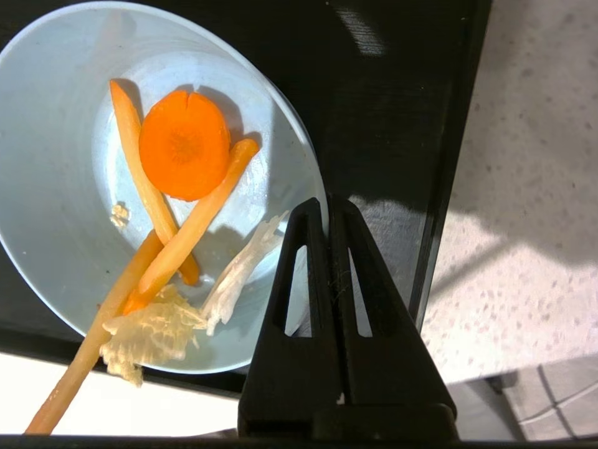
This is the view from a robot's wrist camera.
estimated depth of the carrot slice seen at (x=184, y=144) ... 14.7 centimeters.
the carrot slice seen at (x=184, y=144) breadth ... 3.5 centimeters.
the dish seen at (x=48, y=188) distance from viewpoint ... 15.9 centimeters.
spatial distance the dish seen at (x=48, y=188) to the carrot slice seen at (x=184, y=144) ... 6.1 centimeters.
